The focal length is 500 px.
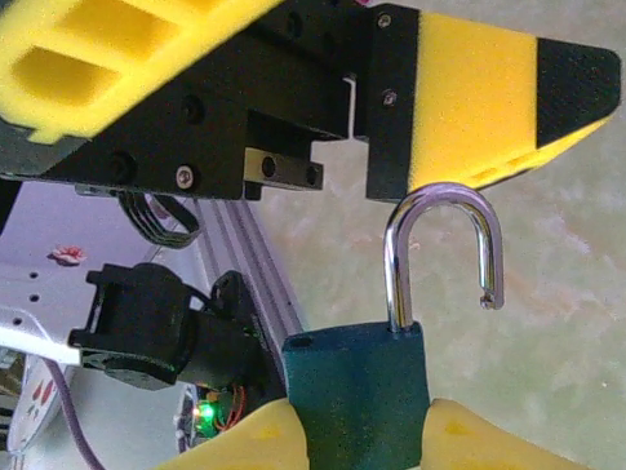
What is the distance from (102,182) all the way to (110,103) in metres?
0.037

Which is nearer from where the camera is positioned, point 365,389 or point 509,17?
point 365,389

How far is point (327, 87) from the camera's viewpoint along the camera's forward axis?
0.509 ft

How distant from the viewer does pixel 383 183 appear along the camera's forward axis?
15.5 centimetres

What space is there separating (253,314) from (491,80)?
1.279 feet

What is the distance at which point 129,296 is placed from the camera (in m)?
0.386

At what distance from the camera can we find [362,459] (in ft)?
0.268

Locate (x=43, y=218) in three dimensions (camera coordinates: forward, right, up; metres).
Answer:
(0.677, -0.348, 0.021)

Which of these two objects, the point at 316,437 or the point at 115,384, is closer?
the point at 316,437

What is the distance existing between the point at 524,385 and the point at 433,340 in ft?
0.233

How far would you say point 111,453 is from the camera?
0.615m

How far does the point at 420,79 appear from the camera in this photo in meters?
0.148

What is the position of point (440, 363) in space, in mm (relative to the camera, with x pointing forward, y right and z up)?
(319, 83, -83)

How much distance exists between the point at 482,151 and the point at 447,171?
11mm

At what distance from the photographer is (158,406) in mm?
575

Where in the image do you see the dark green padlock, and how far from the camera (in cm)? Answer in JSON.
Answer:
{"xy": [358, 391], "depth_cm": 8.2}

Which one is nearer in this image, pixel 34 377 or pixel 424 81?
pixel 424 81

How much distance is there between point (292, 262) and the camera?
48.7 centimetres
